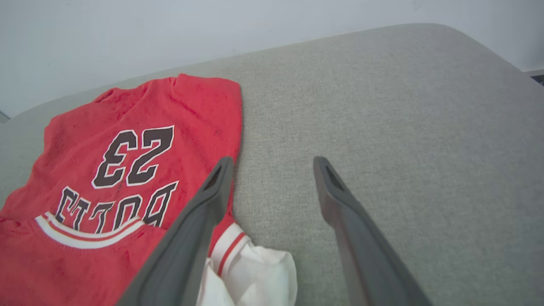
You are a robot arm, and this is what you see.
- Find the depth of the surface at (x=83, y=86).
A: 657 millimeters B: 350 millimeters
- A
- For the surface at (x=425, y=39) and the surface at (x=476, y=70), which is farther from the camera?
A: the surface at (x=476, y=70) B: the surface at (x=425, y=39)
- B
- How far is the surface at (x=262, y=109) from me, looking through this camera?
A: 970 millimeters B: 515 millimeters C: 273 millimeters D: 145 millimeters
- C
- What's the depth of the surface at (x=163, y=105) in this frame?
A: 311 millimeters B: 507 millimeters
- A
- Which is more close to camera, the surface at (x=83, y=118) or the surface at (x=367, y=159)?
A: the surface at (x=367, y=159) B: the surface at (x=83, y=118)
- A
